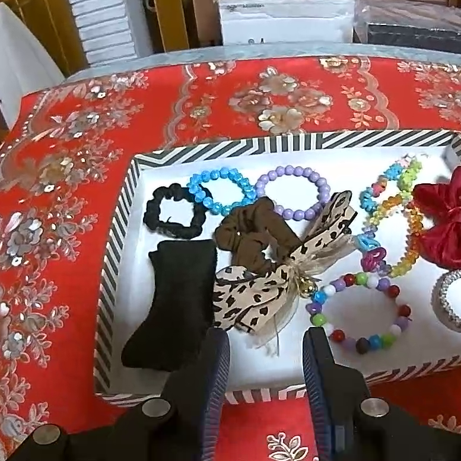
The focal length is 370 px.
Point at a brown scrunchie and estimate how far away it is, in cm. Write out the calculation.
Position in the image: (253, 232)
Edges: (231, 256), (282, 217)
Size in the image = √((282 - 231)² + (256 - 217)²) = 64 px
Physical size ≈ 4.9 cm
Distance from the camera = focal length · physical size / size in the image = 370 · 4.9 / 64 = 28.3 cm
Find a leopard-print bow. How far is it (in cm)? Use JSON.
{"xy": [267, 283], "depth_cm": 24.7}
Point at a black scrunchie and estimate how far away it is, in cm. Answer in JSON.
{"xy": [172, 218], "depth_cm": 32.3}
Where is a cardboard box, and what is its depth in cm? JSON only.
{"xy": [285, 19], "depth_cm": 58.9}
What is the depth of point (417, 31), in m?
0.56
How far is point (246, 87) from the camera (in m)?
0.47
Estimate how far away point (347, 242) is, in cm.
28.3
